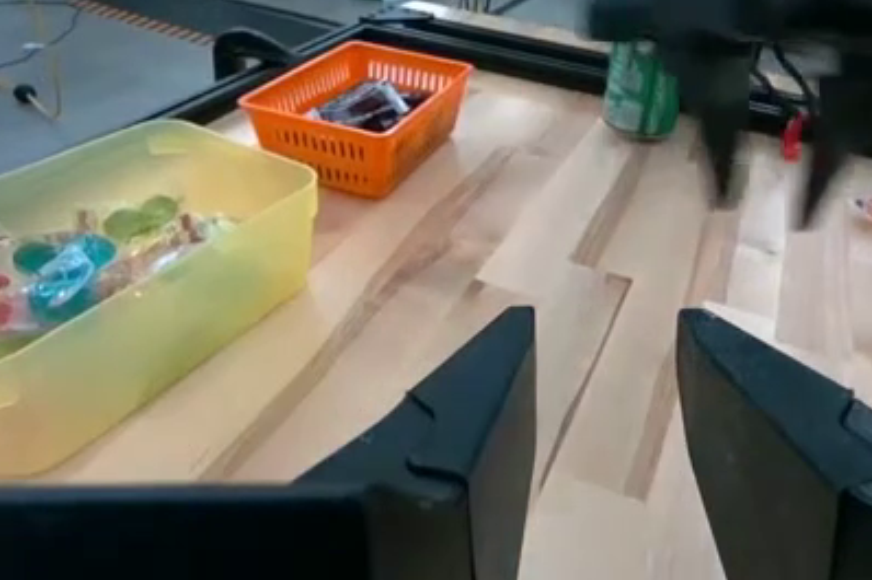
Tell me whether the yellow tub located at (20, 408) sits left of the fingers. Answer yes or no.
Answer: Yes.
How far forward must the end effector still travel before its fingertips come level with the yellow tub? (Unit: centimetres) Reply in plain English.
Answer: The remaining forward travel before the fingers are even with the yellow tub is 12.3 centimetres.
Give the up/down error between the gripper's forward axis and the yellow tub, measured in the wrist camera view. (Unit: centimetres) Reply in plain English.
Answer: The up/down offset of the yellow tub from the tool axis, in the end effector's frame, is 10.1 centimetres down.
